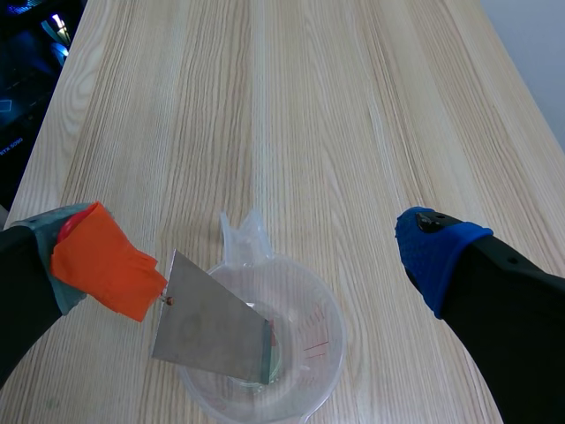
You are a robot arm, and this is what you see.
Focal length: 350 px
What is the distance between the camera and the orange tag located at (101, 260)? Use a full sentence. The orange tag located at (101, 260) lies at roughly 3.4 in from the camera.
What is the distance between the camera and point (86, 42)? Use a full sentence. Point (86, 42) lies at roughly 15.1 in from the camera.
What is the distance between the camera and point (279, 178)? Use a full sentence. Point (279, 178) lies at roughly 13.3 in from the camera.
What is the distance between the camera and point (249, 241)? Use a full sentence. Point (249, 241) lies at roughly 11.8 in from the camera.
